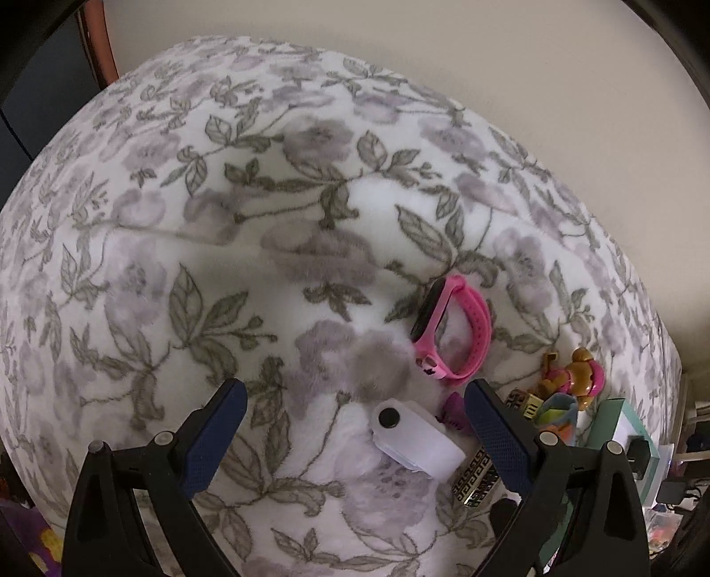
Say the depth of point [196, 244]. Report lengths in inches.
6.1 inches.

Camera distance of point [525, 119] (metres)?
0.232 metres.

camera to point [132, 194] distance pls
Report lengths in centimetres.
16.5 centimetres.

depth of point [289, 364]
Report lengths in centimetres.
15.2 centimetres.

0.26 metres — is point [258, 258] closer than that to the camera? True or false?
True.

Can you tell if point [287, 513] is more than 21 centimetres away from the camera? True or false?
False.

